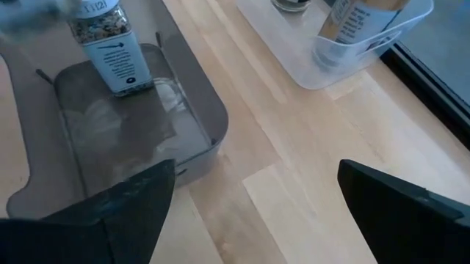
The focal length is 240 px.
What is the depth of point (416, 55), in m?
0.300
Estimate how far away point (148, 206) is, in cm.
8.0
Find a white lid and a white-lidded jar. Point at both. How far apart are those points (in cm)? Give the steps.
White lid: at (89, 10), depth ~ 16.6 cm
White-lidded jar: at (100, 25), depth ~ 17.6 cm
Offset across the image ~ 0.6 cm
Depth offset = 17.6 - 16.6 = 1.0 cm
Distance = sqrt(offset across the image**2 + depth offset**2) = sqrt(0.6**2 + 1.0**2) = 1.2 cm
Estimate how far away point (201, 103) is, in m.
0.231
